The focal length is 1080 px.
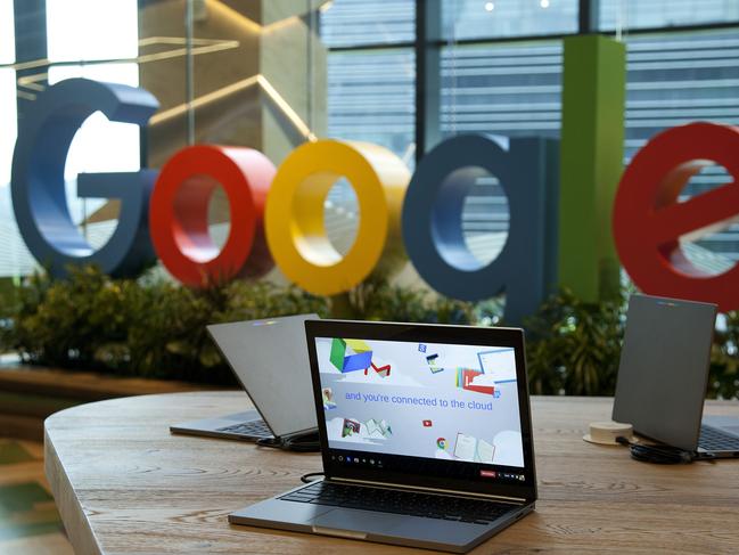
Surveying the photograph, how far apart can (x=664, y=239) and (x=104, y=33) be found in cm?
519

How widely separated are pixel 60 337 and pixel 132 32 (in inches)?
105

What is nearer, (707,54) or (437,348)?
(437,348)

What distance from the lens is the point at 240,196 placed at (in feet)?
23.8

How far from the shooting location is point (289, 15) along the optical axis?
837 centimetres

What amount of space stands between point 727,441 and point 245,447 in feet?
3.79

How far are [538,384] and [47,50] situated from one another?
5.39m

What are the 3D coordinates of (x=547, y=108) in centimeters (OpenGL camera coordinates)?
(134, 127, -812)

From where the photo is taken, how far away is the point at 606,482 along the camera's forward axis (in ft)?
7.32

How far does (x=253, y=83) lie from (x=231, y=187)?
1305 mm

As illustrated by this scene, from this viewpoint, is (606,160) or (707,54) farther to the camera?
(707,54)

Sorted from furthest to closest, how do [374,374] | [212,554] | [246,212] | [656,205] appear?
[246,212]
[656,205]
[374,374]
[212,554]

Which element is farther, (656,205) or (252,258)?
(252,258)

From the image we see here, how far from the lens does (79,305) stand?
7.46m

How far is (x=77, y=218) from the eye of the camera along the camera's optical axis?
899 centimetres

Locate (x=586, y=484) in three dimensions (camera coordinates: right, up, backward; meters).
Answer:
(0.45, -0.43, -2.21)

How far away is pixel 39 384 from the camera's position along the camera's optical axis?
7.13 meters

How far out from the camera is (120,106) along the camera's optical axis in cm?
767

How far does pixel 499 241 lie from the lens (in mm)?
7996

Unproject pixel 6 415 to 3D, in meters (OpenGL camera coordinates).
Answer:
(-2.44, -0.93, -7.24)

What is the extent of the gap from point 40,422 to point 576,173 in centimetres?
375

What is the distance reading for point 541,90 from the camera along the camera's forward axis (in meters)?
8.13

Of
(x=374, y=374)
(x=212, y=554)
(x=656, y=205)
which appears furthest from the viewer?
(x=656, y=205)
